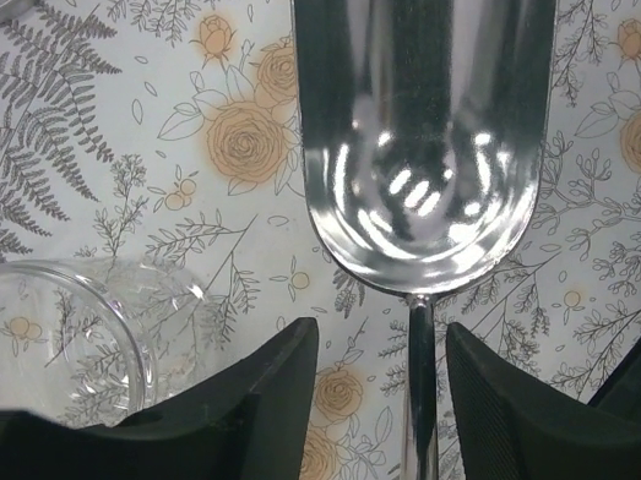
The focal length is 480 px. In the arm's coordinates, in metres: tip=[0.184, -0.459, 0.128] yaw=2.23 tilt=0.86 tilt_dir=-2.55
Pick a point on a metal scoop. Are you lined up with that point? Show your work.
Metal scoop: pixel (423, 67)
Where the gripper would land if it went straight down: (364, 303)
Error right in the image ≈ 0.007 m
Error up in the image ≈ 0.068 m
Image right, in the arm's axes = (cos(yaw), sin(yaw)) = (cos(2.23), sin(2.23)) = (-0.612, 0.790)
Image up, in the arm's axes = (-sin(yaw), cos(yaw)) = (-0.790, -0.612)
Move = error right * image right + error up * image up = 0.007 * (-0.612, 0.790) + 0.068 * (-0.790, -0.612) = (-0.058, -0.036) m
Goal = tip + move = (0.184, -0.459) + (-0.058, -0.036) = (0.126, -0.495) m
Length of the move = sqrt((-0.058)^2 + (-0.036)^2) = 0.068 m
Lined up (within 0.02 m)? 0.068 >= 0.02, so no
